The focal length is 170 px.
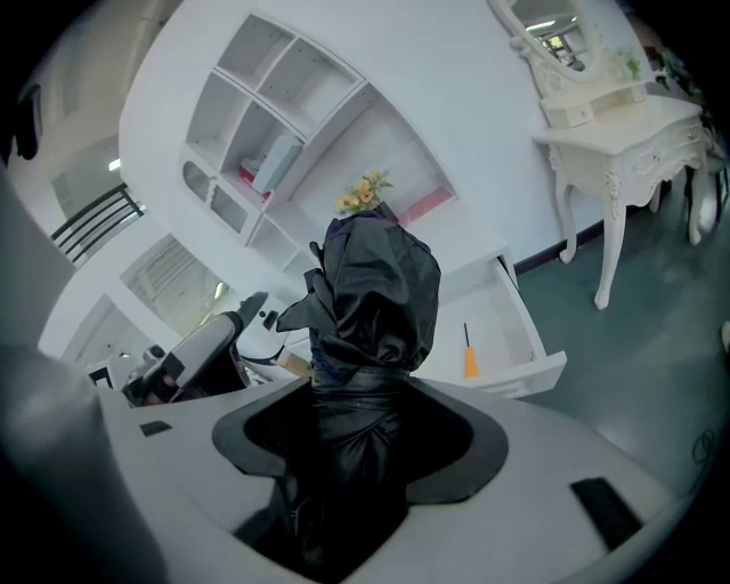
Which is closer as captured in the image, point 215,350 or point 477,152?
point 215,350

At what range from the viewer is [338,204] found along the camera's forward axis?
24.32 inches

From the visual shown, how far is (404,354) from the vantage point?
3.66 inches

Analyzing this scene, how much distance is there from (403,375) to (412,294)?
0.158 ft

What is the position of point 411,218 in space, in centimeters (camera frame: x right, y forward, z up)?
(20.4, 69.3, 31.0)

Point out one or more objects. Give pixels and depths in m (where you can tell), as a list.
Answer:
- drawer (536,371)
- umbrella (373,285): 0.090 m

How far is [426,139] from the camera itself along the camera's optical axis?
430 mm

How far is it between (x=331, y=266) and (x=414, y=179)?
0.819 meters

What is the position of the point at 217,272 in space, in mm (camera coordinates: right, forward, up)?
(-1557, 1510, 198)

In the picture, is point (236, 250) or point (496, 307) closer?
point (496, 307)

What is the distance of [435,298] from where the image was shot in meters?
0.104

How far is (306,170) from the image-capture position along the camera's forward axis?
715 millimetres

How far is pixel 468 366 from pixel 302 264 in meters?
1.044

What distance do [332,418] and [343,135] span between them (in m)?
0.935

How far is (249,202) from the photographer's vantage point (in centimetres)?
66.8

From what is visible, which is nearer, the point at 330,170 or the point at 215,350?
the point at 215,350

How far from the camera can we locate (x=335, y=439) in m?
0.079

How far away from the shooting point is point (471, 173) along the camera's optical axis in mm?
620
